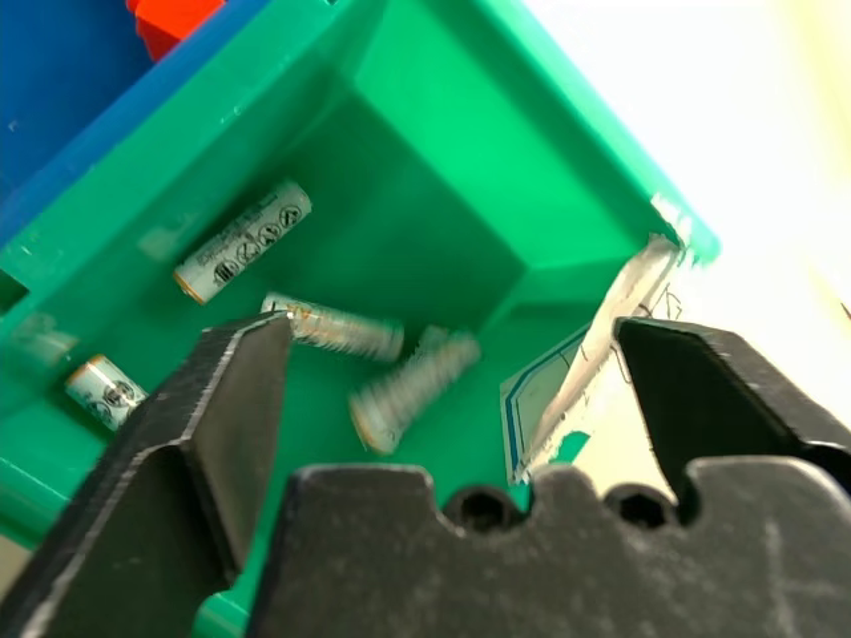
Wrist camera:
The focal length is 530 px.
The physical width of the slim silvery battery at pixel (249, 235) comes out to 15 mm.
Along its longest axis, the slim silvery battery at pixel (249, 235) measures 56 mm.
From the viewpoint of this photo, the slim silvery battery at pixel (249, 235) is 191 mm away.
